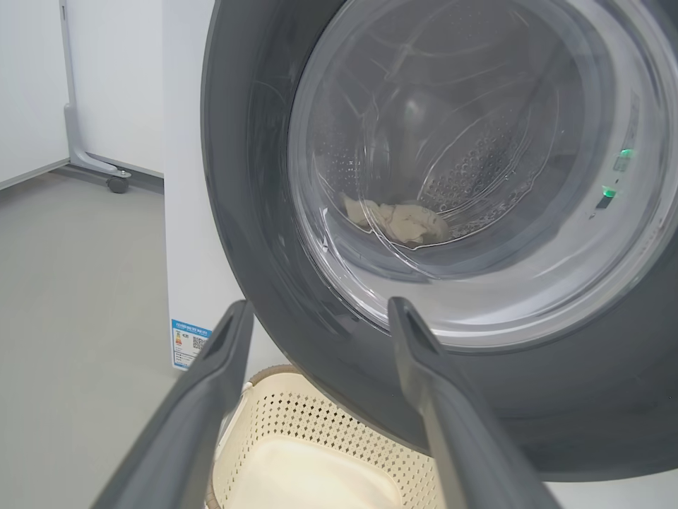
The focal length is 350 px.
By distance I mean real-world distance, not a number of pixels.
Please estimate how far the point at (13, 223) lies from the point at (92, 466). 0.627 m
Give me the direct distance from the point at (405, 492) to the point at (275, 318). 0.287 m
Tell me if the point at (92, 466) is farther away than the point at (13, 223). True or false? False
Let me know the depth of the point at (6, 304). 0.541 m
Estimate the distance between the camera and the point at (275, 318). 0.303 m
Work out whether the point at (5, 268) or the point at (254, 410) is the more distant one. The point at (5, 268)
